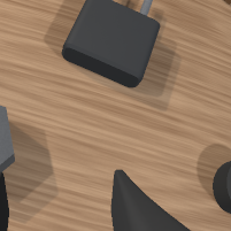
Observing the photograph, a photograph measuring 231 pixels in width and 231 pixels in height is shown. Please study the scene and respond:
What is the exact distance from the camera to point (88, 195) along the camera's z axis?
14.2cm

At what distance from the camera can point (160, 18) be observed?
0.181 m

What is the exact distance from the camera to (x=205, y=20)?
18.9cm

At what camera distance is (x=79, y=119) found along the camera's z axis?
0.152 metres

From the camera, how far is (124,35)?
0.153 meters

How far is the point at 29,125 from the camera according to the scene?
0.474ft
